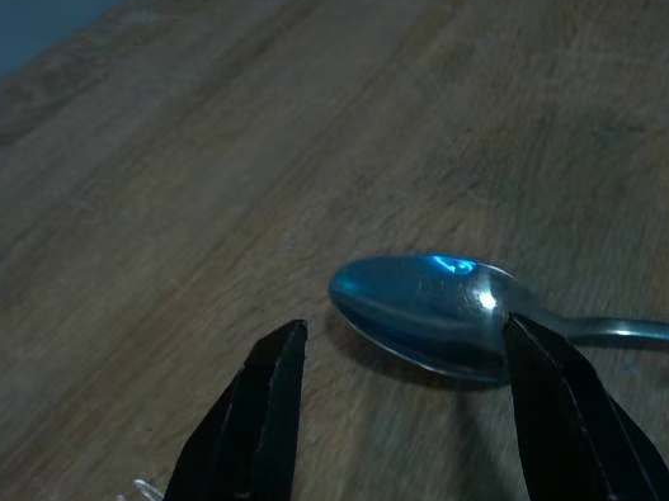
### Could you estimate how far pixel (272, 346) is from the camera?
approx. 9.8 cm

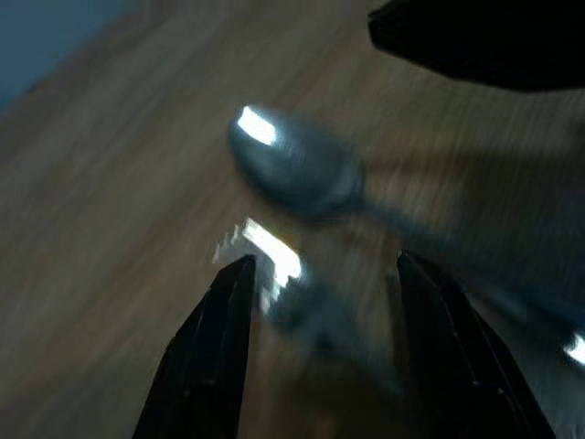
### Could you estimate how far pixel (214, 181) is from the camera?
approx. 17.8 cm

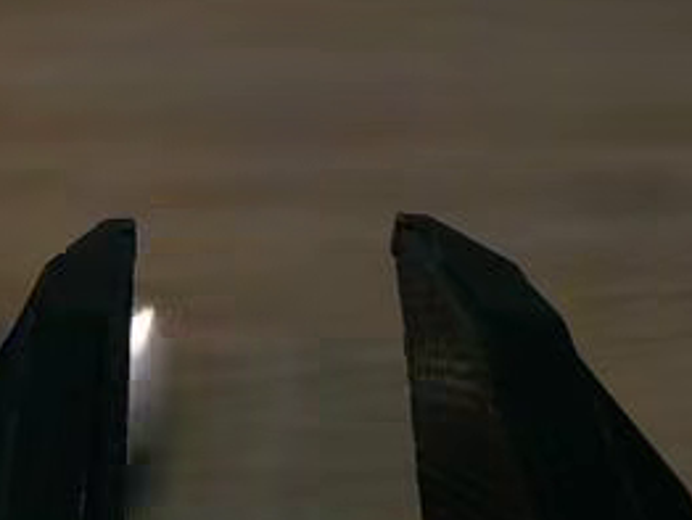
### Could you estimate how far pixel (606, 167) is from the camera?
approx. 27.7 cm

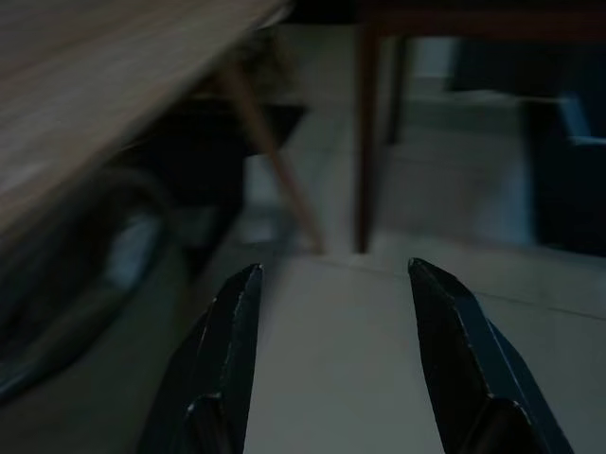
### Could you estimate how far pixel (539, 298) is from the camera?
approx. 93.8 cm

